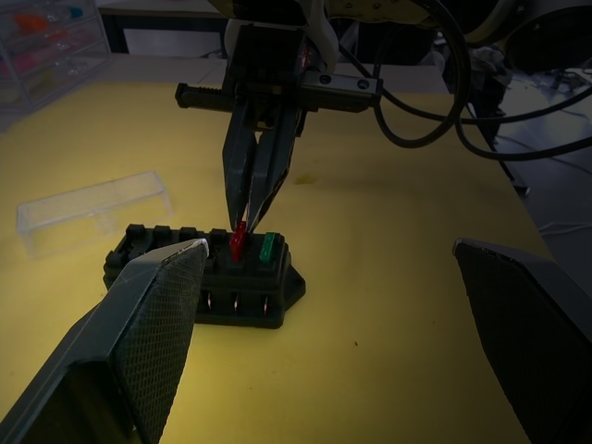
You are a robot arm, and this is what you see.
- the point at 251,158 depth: 19.1 centimetres
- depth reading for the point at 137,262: 7.9 centimetres
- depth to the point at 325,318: 18.1 centimetres
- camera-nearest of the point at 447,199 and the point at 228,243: the point at 228,243
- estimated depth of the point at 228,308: 17.4 centimetres
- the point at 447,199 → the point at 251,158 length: 16.1 centimetres
